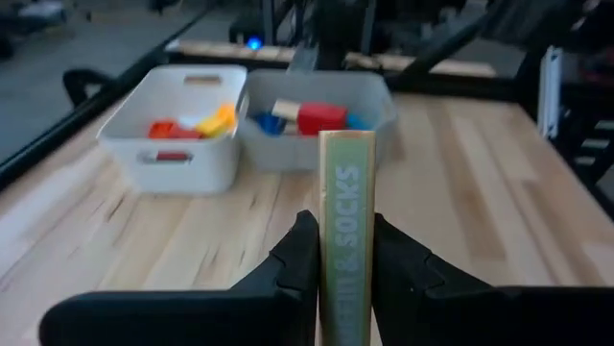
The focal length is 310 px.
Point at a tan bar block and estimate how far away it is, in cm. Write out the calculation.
Pixel: (345, 231)
Opposite edges: (319, 237), (372, 237)
Size in pixels = 372 - 319 = 53 px
Real size: about 1.3 cm
Depth = focal length * real size / size in pixels = 310 * 1.3 / 53 = 7.6 cm
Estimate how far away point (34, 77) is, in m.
2.73
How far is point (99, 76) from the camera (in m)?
0.54
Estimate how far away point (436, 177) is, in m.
0.41
